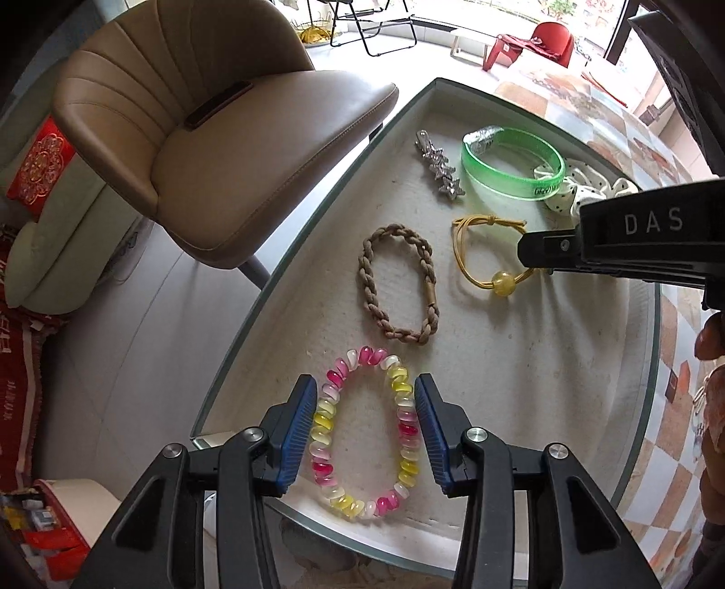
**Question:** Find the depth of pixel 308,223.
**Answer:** Depth: 12.3 centimeters.

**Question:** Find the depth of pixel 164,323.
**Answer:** Depth: 75.9 centimeters.

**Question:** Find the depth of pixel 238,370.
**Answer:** Depth: 11.1 centimeters.

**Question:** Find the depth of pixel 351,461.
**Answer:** Depth: 12.0 centimeters.

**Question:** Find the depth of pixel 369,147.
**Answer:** Depth: 13.8 centimeters.

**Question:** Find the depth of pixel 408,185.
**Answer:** Depth: 16.3 centimeters.

